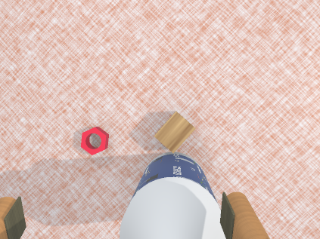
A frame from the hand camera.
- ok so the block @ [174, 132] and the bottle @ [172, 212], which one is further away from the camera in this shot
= block
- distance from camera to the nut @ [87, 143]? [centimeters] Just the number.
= 30.1
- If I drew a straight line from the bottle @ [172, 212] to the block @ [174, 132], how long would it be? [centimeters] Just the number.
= 12.2
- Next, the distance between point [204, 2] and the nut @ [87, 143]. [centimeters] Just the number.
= 19.3
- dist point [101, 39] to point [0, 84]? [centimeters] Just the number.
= 12.5
